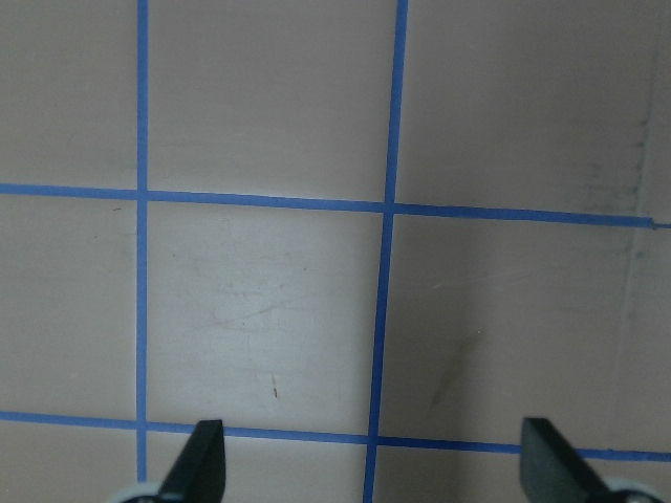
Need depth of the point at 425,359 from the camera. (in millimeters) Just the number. 491
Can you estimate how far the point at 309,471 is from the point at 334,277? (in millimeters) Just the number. 210
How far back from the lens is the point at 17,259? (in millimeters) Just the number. 488
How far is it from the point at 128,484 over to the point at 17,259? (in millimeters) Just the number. 264
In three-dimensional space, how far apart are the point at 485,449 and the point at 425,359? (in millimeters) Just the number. 116
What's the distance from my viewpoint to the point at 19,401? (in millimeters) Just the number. 509
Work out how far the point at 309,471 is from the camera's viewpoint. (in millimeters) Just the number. 511
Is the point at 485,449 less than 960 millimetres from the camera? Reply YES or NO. YES
